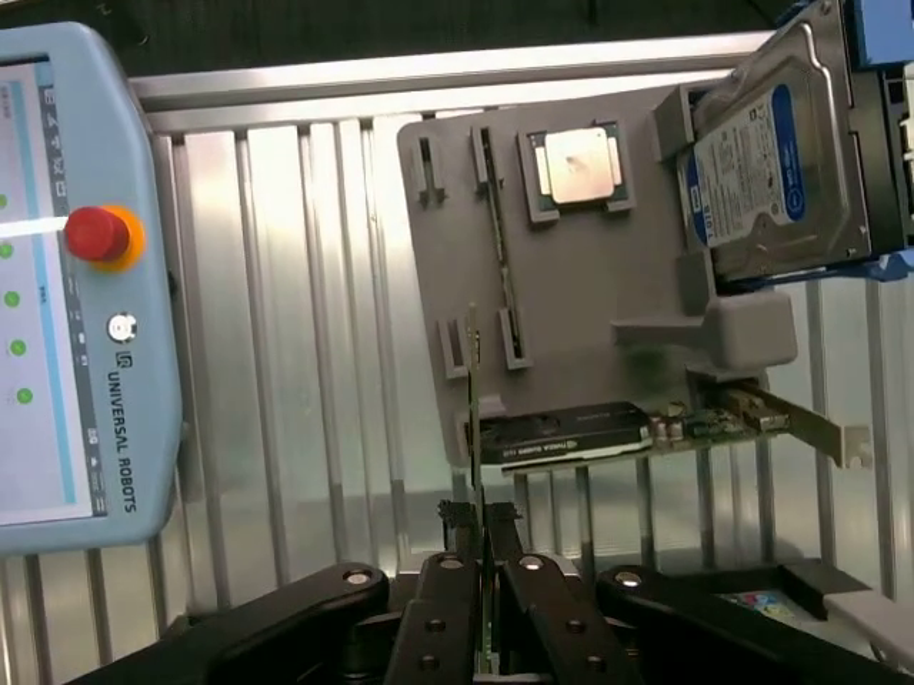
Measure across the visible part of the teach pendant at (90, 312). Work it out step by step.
Real size ≈ 29.3 cm
Opposite edges: (90, 29), (90, 547)
Apparent size = 547 - 29 = 518 px
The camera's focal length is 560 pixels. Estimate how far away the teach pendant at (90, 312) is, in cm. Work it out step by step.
Distance from the camera = focal length · real size / apparent size = 560 · 29.3 / 518 = 31.7 cm
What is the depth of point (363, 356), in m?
0.36
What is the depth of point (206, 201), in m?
0.35
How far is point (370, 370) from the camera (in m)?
0.36
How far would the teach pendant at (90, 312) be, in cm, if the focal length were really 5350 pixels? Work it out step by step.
Distance from the camera = focal length · real size / apparent size = 5350 · 29.3 / 518 = 302.6 cm
